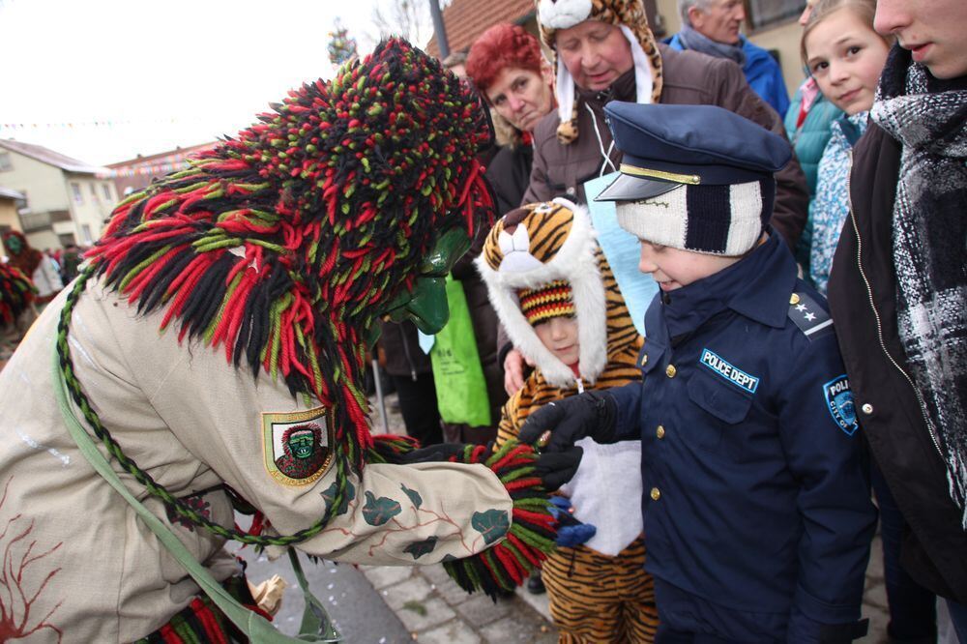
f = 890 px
Report the depth value at the yarn fringe cuff at (522, 524). (Unit: feet) Digits only.
Answer: 3.8
I'd like the distance from the camera to the spot at pixel (301, 313). (Unit: feet) Digits only.
Answer: 3.3
What's the camera depth reading for the black glove at (572, 421) (feet)? Digits only.
Answer: 4.3
